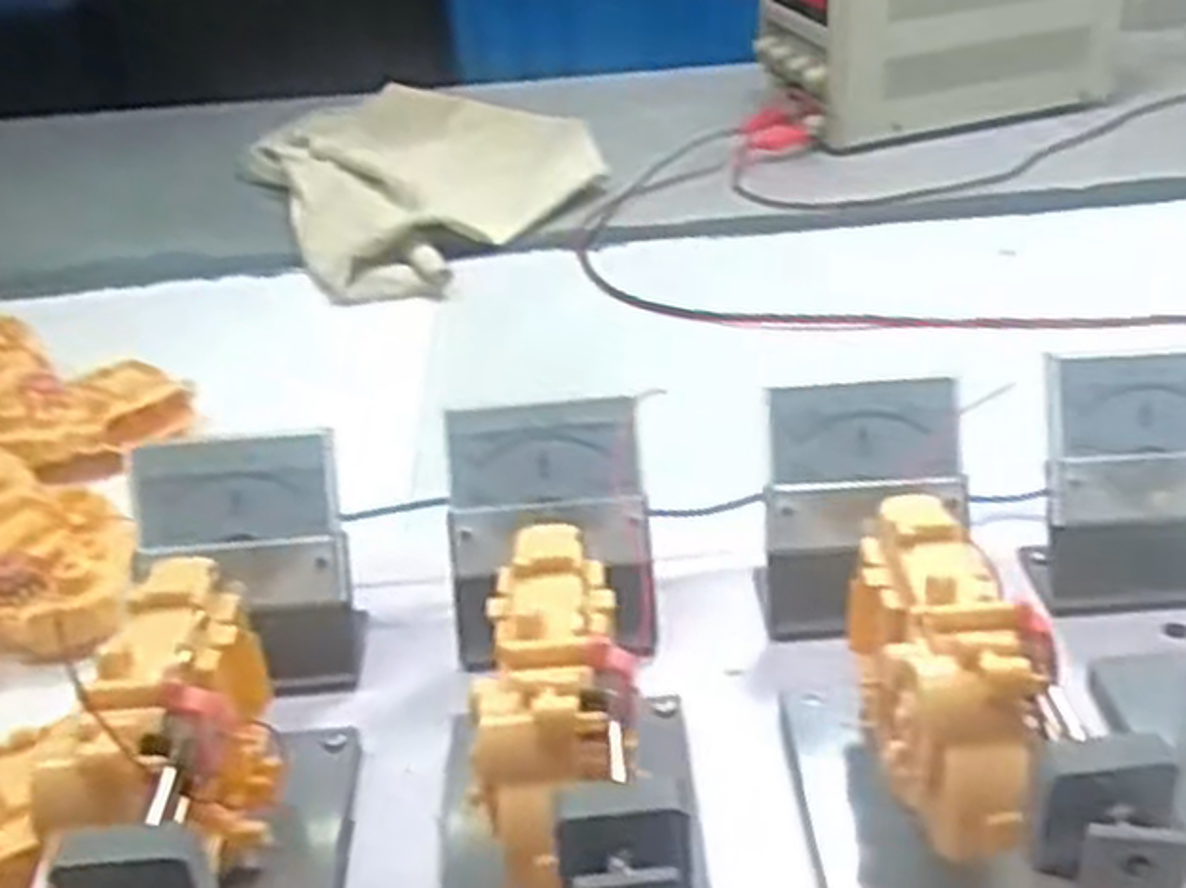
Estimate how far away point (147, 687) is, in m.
0.316
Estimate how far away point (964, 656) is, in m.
0.307
